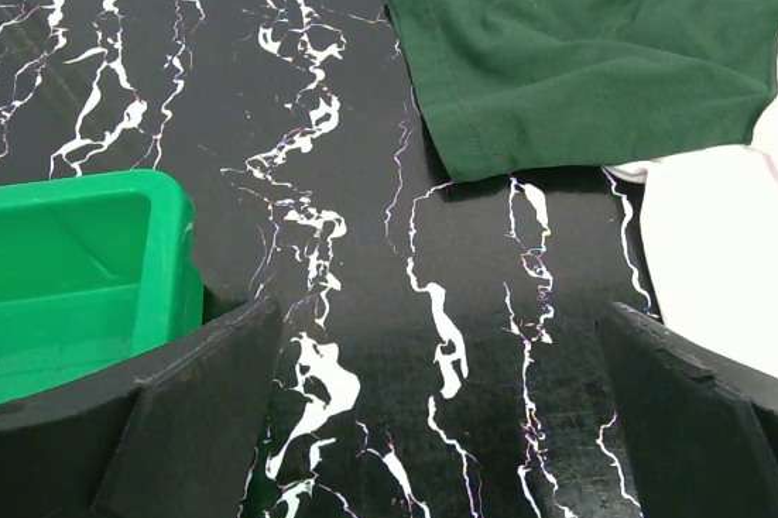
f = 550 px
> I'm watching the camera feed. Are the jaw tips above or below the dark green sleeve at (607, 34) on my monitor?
Below
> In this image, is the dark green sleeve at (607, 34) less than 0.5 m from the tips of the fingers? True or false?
True
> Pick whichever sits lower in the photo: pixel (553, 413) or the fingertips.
Pixel (553, 413)
